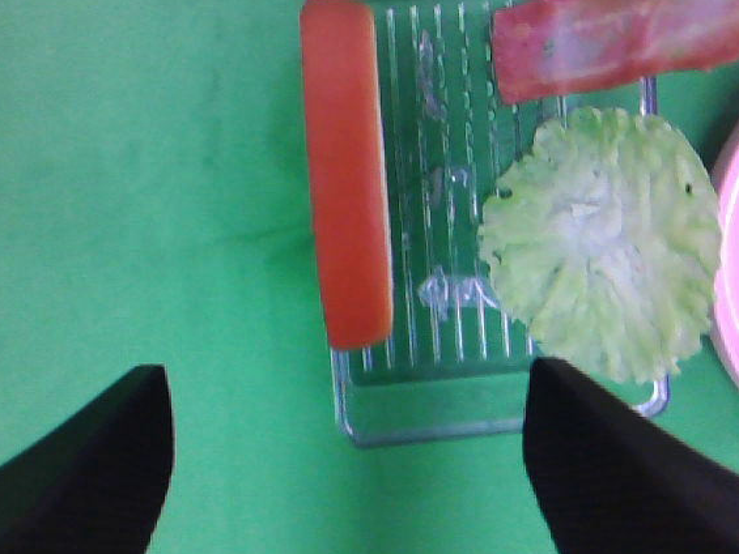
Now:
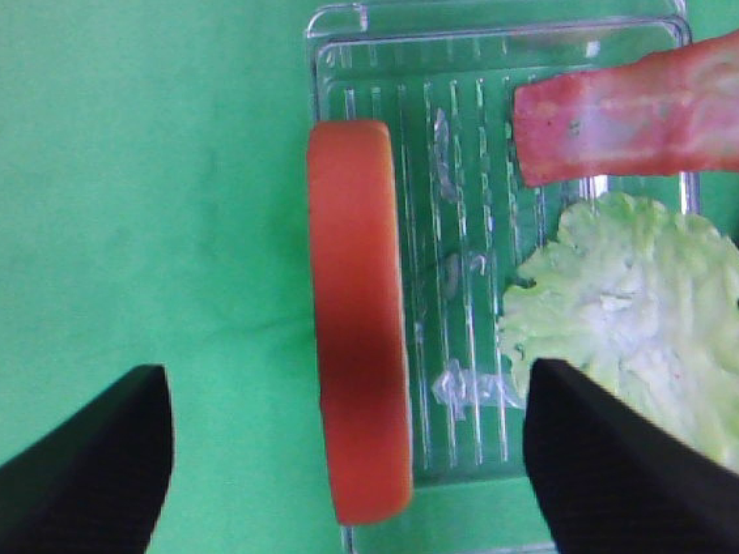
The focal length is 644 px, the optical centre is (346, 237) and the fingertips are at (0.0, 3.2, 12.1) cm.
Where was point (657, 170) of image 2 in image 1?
[620, 80]
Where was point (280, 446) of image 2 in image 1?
[279, 344]
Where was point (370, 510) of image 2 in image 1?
[359, 333]
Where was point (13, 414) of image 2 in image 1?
[37, 316]
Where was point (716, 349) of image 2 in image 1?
[669, 235]
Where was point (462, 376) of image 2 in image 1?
[445, 281]
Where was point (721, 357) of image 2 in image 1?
[673, 241]
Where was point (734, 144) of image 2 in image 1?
[683, 44]
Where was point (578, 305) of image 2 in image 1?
[551, 213]
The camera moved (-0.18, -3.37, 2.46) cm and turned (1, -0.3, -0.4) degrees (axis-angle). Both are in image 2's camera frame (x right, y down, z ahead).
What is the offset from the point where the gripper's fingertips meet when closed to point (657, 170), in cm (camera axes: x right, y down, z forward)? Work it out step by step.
Match in image 1: (620, 80)
Lens distortion: small
With the camera's turn undone = (620, 80) rotated by (-1, 0.3, 0.4) degrees = (624, 93)
Parallax in y = 93 - 170 = -77 px
Pixels from centre = 93 - 237 = -144 px
Depth = (focal length * move down - pixels from centre * move ahead) / parallax = (644 * (-3.37) - (-144) * 2.46) / (-77) = (-2170.28 - (-354.24)) / (-77) = -1816.04 / (-77) = 23.6 cm
Right of the camera = (x - centre x) * depth / focal length = (657 - 346) * 23.6 / 644 = 11.4 cm
Down from the camera = (y - centre y) * depth / focal length = (170 - 237) * 23.6 / 644 = -2.5 cm
Offset = (right, down, depth) - fingertips = (11.4, -2.5, 23.6) - (0.0, 3.2, 12.1) = (11.4, -5.7, 11.5) cm
If I closed now, would that point be between the fingertips? no
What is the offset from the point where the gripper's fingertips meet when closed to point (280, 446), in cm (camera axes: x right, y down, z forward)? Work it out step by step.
Match in image 1: (279, 344)
Lens distortion: small
With the camera's turn undone = (279, 344) rotated by (-1, 0.3, 0.4) degrees = (281, 355)
Parallax in y = 355 - 446 = -91 px
Pixels from centre = 355 - 237 = 118 px
Depth = (focal length * move down - pixels from centre * move ahead) / parallax = (644 * (-3.37) - 118 * 2.46) / (-91) = (-2170.28 - 290.28) / (-91) = -2460.56 / (-91) = 27.0 cm
Right of the camera = (x - centre x) * depth / focal length = (280 - 346) * 27.0 / 644 = -2.8 cm
Down from the camera = (y - centre y) * depth / focal length = (446 - 237) * 27.0 / 644 = 8.8 cm
Offset = (right, down, depth) - fingertips = (-2.8, 8.8, 27.0) - (0.0, 3.2, 12.1) = (-2.8, 5.6, 14.9) cm
If I closed now, would that point be between the fingertips? no
